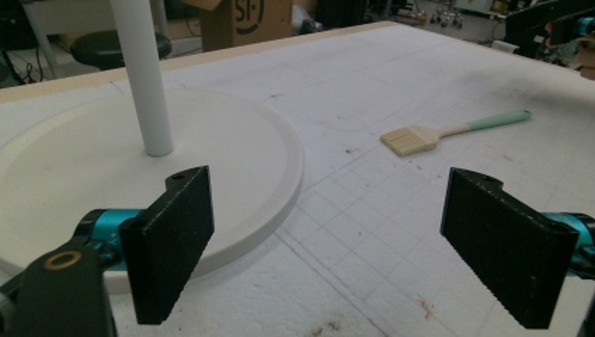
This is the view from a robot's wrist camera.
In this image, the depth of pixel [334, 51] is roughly 48.4 cm.
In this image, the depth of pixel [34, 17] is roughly 139.8 cm.
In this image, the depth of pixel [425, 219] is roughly 20.4 cm.
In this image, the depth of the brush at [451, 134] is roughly 29.8 cm.
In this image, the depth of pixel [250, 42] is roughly 179.8 cm.
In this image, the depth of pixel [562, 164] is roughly 27.3 cm.
